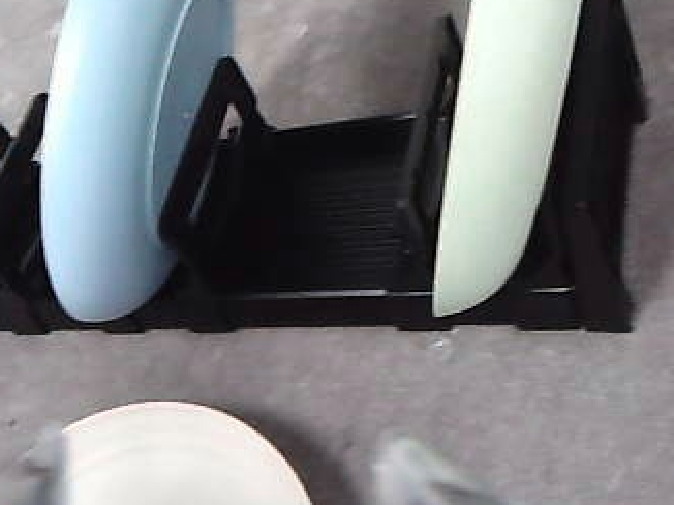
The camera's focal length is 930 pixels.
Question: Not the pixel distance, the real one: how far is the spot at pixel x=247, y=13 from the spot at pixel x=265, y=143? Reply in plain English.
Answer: Straight line: 0.150 m.

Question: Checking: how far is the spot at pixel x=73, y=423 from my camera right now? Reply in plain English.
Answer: Its depth is about 0.411 m.

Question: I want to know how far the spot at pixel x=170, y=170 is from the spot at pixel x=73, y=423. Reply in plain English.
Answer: Approximately 0.123 m.

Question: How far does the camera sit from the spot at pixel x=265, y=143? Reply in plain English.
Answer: I'd say 0.480 m.

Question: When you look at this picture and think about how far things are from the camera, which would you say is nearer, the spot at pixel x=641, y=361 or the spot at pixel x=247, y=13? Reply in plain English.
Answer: Closer: the spot at pixel x=641, y=361

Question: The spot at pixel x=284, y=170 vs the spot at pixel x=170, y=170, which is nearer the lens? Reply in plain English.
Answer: Should be the spot at pixel x=170, y=170.

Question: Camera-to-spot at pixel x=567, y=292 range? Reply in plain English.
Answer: Around 0.359 m.

